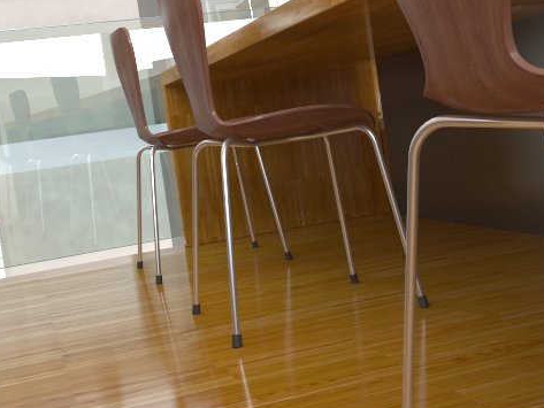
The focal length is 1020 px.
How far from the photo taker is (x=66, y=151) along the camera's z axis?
11.4 feet

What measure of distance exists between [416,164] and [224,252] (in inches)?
86.9

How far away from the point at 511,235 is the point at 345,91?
1171 mm

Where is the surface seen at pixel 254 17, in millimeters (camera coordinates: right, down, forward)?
(-62, -672, 3672)

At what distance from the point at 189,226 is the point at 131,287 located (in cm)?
81

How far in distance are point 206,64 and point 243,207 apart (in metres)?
1.76

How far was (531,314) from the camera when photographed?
1.71 m

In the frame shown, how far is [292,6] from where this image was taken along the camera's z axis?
1881 millimetres

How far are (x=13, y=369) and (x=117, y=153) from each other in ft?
5.45

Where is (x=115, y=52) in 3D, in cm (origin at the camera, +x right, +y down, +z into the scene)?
(-43, -43, 289)

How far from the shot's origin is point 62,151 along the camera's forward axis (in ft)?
11.4

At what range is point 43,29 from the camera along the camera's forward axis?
3.44 m

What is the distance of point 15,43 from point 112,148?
0.47 m

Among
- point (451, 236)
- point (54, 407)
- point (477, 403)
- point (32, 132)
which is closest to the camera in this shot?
point (477, 403)

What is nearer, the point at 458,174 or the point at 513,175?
the point at 513,175

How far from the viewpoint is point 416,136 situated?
1.06 meters

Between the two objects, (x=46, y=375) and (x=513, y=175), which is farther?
(x=513, y=175)

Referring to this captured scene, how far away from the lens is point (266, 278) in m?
2.57

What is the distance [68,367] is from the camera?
188 centimetres

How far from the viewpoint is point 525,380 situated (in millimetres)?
1334

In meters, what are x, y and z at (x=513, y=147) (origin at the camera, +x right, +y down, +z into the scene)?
(0.64, -0.15, 2.66)

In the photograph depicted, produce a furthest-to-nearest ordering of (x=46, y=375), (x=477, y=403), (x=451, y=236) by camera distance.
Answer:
(x=451, y=236) > (x=46, y=375) > (x=477, y=403)

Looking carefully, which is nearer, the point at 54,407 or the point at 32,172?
the point at 54,407
